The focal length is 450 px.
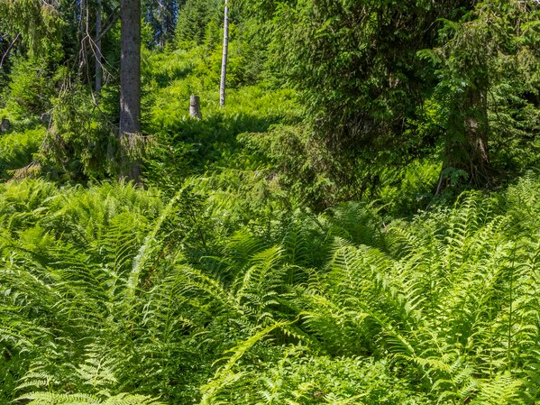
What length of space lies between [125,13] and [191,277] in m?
6.16

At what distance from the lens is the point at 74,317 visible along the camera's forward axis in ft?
8.93

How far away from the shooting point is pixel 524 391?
1953mm

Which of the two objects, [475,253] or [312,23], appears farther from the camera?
[312,23]

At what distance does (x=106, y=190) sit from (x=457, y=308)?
208 inches

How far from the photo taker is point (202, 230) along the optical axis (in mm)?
3758

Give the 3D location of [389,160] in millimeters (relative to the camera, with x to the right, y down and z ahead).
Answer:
(1529, -540, 5720)

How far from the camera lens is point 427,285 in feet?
8.81

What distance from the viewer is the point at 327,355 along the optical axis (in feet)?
7.95

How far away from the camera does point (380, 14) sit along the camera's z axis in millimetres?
5285

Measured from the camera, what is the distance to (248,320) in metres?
2.65

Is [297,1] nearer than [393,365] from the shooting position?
No

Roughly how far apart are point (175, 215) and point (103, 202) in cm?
215

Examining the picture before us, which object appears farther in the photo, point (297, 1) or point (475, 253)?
point (297, 1)

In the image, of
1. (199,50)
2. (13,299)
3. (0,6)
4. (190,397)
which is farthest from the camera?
(199,50)

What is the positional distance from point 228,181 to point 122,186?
1492 millimetres

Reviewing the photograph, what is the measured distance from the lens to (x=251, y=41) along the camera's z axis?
647cm

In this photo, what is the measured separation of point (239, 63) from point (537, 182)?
20570 millimetres

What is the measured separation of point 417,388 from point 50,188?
6412 millimetres

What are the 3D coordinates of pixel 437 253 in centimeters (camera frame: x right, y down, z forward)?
(114, 35, 305)

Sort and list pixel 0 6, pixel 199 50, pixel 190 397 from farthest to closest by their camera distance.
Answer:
1. pixel 199 50
2. pixel 0 6
3. pixel 190 397

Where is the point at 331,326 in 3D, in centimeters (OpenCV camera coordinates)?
(35, 70, 254)

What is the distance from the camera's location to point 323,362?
2188 mm
